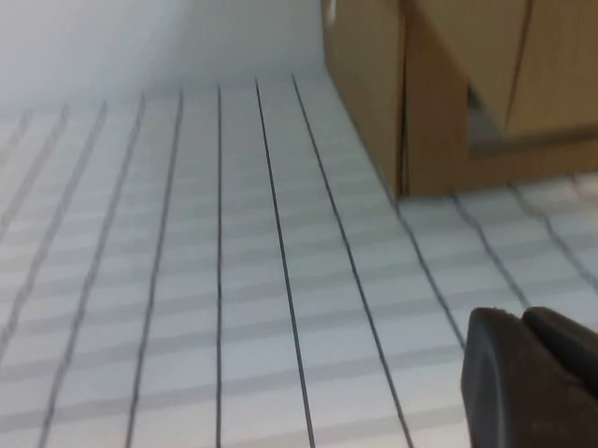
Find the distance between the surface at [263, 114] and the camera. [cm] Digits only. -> 64.2
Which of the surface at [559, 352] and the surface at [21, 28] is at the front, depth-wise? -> surface at [559, 352]
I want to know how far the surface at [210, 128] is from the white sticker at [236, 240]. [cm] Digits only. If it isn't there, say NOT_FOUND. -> NOT_FOUND
